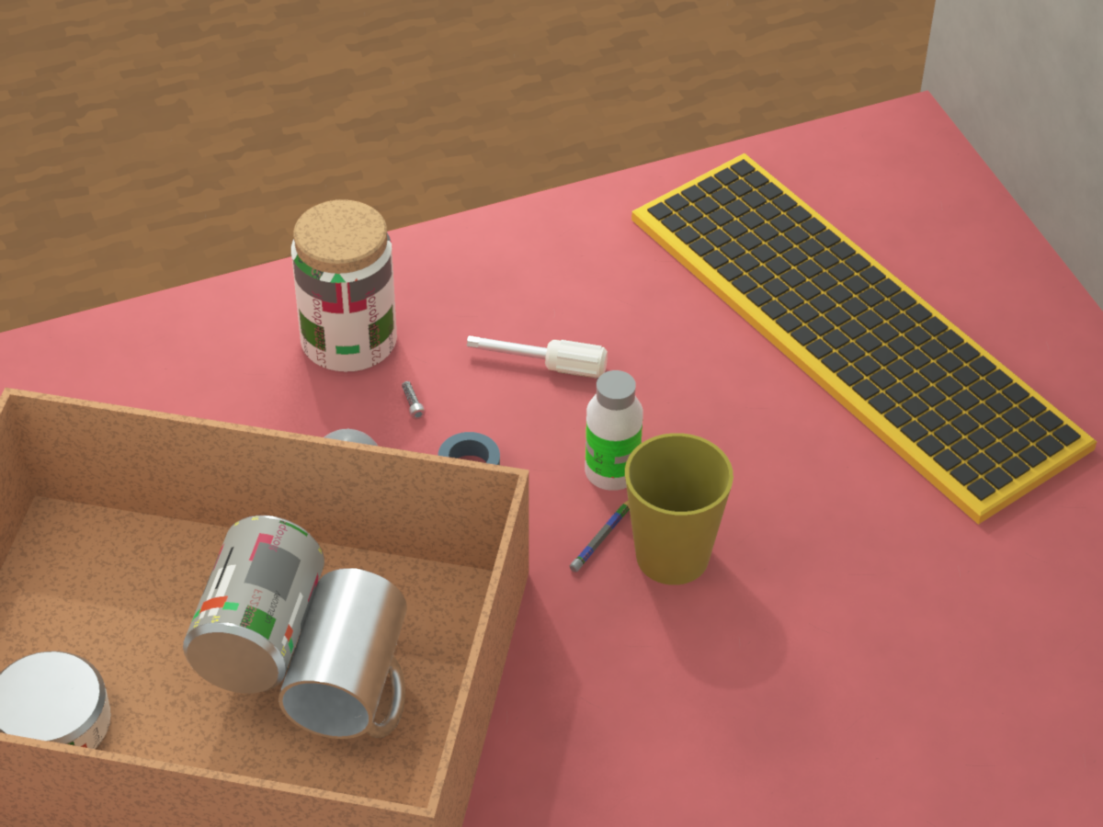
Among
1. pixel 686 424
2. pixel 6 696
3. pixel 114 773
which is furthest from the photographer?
pixel 686 424

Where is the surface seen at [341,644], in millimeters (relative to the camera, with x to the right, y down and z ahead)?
(-145, 160, 1569)

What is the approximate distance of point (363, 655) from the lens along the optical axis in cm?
157.1

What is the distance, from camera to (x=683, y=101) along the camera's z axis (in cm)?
330.4

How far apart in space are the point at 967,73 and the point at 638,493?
1.911 ft

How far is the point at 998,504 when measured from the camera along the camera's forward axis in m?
1.77

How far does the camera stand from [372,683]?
5.149ft

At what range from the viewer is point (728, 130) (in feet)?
10.70

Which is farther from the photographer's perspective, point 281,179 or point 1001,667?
point 281,179

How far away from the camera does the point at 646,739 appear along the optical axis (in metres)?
1.63

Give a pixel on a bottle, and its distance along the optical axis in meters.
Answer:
(612, 429), 1.740 meters

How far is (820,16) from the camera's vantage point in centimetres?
344.2

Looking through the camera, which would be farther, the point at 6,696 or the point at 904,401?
the point at 904,401

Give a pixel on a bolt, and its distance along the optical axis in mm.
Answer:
(413, 402), 1840 mm

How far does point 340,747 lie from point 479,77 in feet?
6.12

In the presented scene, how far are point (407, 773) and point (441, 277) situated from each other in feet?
1.66

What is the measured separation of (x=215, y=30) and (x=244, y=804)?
6.938 feet

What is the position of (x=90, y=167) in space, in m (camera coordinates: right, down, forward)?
(-0.649, -0.346, 3.194)

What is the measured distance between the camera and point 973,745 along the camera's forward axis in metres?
1.63
